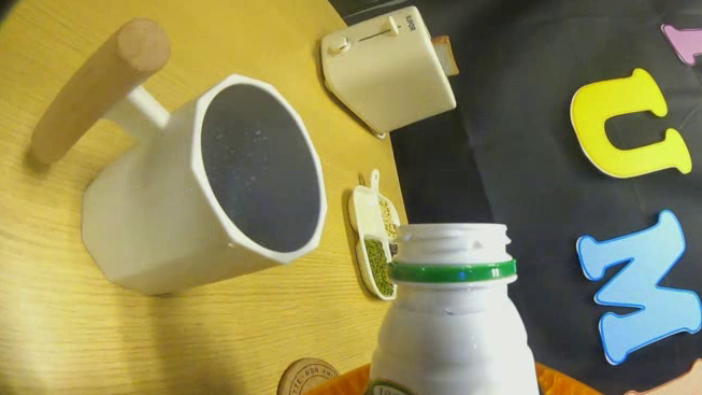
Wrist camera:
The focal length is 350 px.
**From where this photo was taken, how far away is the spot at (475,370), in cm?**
7.7cm.

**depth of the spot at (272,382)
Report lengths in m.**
0.185m.

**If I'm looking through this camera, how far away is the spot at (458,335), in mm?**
82mm.

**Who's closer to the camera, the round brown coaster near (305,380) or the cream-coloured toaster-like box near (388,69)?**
The round brown coaster.

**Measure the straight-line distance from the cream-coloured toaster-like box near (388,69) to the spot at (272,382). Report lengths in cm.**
42.8cm.

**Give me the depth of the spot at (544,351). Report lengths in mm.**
572mm.

